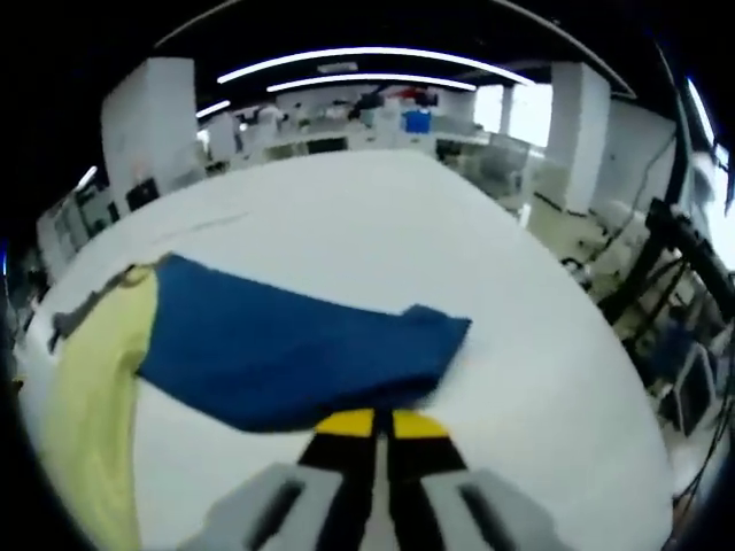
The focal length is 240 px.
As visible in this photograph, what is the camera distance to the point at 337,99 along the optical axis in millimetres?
4390

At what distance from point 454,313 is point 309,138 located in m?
2.454

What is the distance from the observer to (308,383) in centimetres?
13.0

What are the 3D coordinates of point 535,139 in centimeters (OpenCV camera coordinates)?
(316.7, -318.4, 324.5)

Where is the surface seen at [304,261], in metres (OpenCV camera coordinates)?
(-0.075, -0.039, 0.239)

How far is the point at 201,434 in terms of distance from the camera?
10.5 cm

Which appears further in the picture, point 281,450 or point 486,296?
point 486,296

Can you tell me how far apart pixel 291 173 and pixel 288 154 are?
2.331m

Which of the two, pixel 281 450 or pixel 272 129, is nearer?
pixel 281 450

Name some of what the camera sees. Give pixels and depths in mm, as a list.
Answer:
- blue sleeve (288,350): 151 mm

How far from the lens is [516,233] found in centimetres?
28.8

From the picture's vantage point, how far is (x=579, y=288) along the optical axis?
201 millimetres

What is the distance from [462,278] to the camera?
0.214 m

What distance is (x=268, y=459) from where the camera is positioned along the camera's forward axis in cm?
10.1

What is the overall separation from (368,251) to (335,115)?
611.9 centimetres

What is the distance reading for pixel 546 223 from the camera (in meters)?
2.301

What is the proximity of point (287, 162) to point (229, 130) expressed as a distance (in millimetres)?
1763

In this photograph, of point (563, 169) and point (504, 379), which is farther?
point (563, 169)
